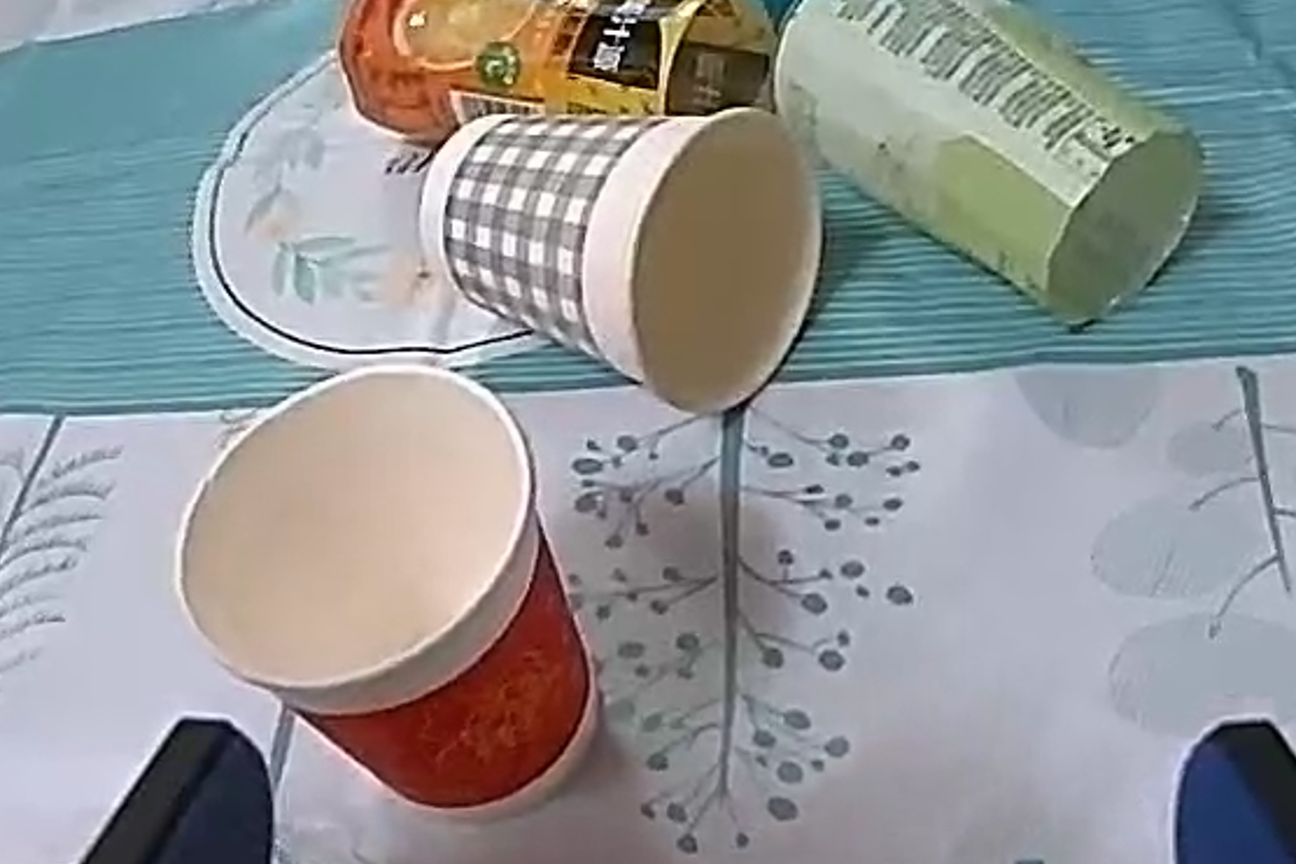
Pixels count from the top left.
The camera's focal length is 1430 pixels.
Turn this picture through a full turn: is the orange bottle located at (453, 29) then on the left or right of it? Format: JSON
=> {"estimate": "left"}
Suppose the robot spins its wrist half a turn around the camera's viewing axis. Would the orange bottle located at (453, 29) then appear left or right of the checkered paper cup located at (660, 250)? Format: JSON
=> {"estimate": "right"}
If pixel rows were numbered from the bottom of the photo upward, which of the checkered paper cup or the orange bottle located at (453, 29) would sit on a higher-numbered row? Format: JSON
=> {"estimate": "the orange bottle"}
